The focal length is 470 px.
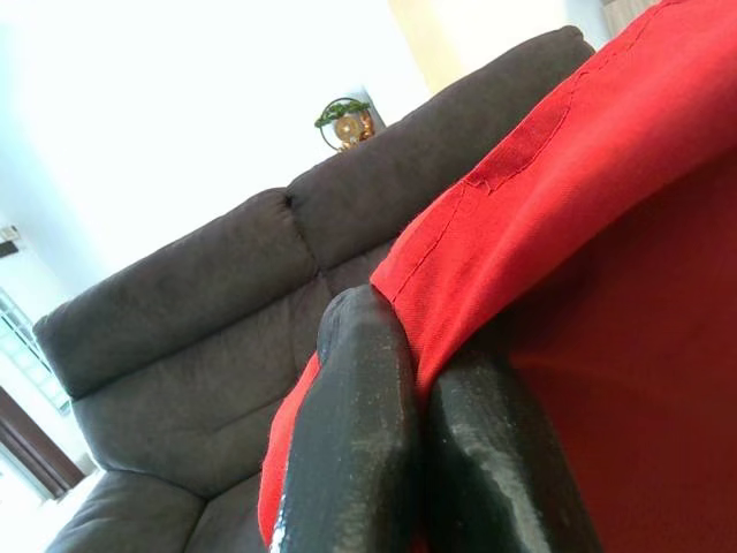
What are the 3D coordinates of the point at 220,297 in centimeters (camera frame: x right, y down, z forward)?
(-31.3, 4.9, 96.9)

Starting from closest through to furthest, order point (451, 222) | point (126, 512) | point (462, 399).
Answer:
point (462, 399)
point (451, 222)
point (126, 512)

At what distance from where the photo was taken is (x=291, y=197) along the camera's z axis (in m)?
0.979

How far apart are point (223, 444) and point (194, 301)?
11.94 inches

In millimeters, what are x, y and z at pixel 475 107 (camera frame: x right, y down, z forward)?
(201, -323, 906)

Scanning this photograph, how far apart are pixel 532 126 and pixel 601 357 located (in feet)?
0.142

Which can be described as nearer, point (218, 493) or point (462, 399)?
point (462, 399)

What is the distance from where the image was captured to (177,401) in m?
0.983

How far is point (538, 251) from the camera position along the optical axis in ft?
0.210

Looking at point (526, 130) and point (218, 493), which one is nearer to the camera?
point (526, 130)

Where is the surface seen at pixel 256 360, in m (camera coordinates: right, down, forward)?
(-0.241, 0.179, 0.976)

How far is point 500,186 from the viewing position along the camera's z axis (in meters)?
0.081

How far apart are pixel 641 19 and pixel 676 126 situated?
4.2cm

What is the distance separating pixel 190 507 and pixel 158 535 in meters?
0.081

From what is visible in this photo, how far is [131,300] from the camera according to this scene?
3.196ft

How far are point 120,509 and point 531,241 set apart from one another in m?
1.092

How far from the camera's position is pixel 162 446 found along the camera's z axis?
38.54 inches

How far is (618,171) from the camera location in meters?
0.063

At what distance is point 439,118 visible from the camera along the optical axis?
2.997 feet

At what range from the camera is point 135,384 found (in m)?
1.010

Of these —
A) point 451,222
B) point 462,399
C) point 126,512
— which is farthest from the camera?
point 126,512

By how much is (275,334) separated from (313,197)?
0.297 metres

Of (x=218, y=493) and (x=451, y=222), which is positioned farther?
(x=218, y=493)
